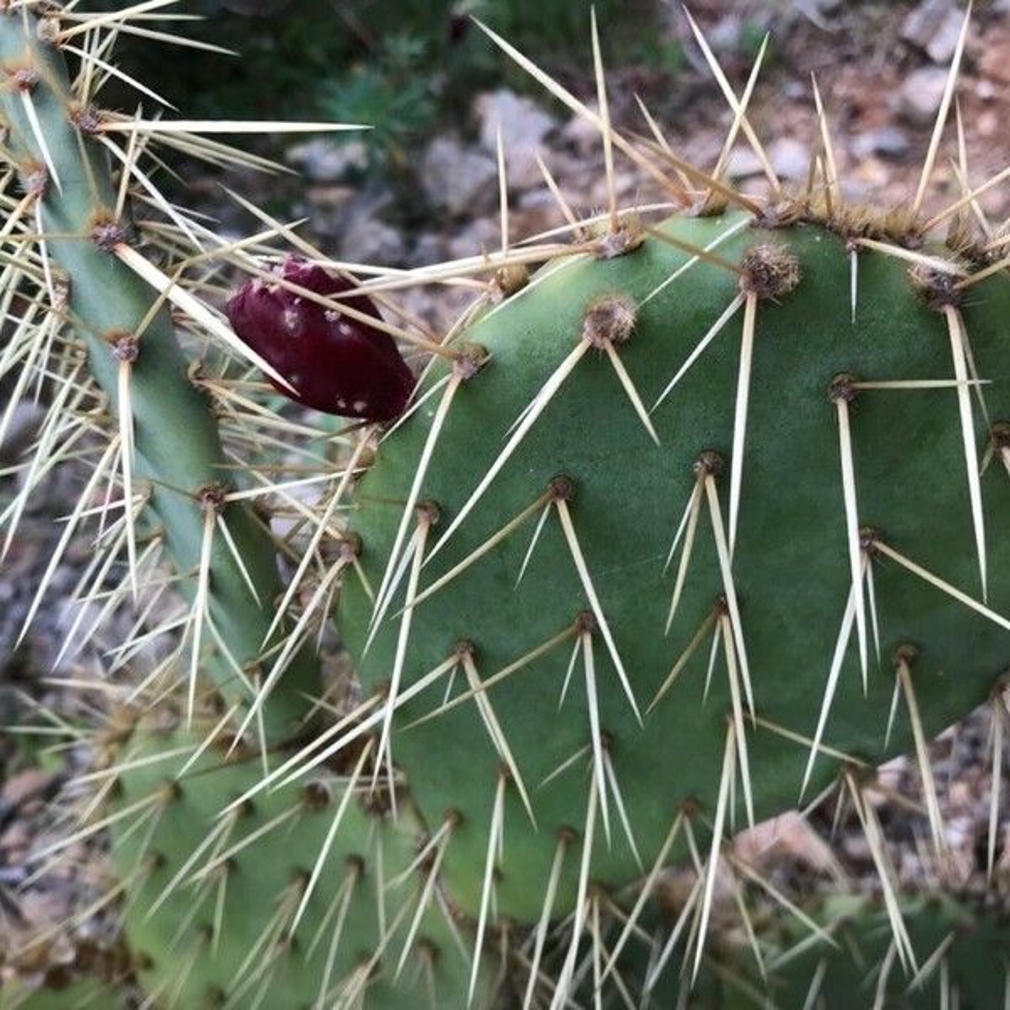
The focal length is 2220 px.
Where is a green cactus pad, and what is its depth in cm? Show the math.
Pixel: (270, 886)
Opposite edges: (115, 808), (492, 987)
Size in the image = sqrt((492 - 115)^2 + (987 - 808)^2) = 417 px
Actual size ≈ 10.6 cm
Distance from the camera = focal length * actual size / size in the image = 2220 * 10.6 / 417 = 56.4 cm
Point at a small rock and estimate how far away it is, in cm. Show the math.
Pixel: (514, 133)
Opposite edges: (497, 91), (534, 186)
Size in the image = sqrt((534 - 497)^2 + (186 - 91)^2) = 102 px
Actual size ≈ 4.7 cm
Distance from the camera = focal length * actual size / size in the image = 2220 * 4.7 / 102 = 102.3 cm
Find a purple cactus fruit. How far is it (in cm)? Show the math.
Pixel: (322, 344)
Opposite edges: (244, 283), (403, 408)
Size in the image = sqrt((403 - 244)^2 + (408 - 283)^2) = 202 px
Actual size ≈ 4.1 cm
Distance from the camera = focal length * actual size / size in the image = 2220 * 4.1 / 202 = 45.1 cm
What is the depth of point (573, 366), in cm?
43.4
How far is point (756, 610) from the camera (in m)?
0.472
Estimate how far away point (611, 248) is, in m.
0.432
